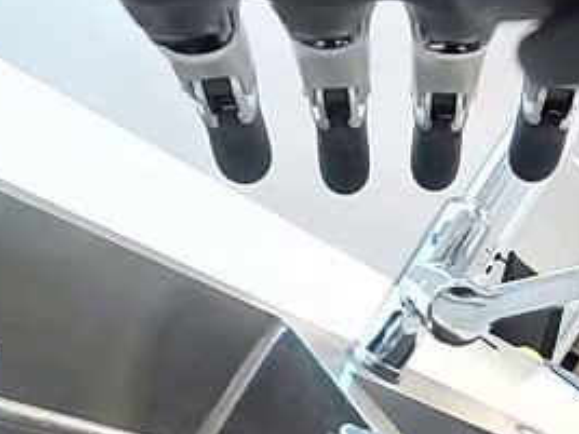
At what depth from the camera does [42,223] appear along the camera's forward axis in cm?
37.3

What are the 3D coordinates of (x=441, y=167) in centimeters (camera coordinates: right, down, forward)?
(4.2, -1.4, 17.8)

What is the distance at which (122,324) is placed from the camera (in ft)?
1.322

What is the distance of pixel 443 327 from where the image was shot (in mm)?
446

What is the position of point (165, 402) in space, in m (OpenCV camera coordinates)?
(-0.071, 0.111, 0.424)

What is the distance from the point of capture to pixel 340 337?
483 mm

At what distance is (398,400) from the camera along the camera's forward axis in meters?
0.452

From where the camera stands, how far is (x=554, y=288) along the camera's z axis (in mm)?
453

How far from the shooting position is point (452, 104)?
5.88 inches

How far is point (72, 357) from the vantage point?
0.391 meters

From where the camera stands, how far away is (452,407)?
492 mm

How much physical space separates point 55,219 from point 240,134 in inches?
9.73

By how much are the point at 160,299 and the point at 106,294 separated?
31 mm

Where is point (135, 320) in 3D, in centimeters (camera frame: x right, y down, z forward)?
(-8.4, 5.9, 40.7)
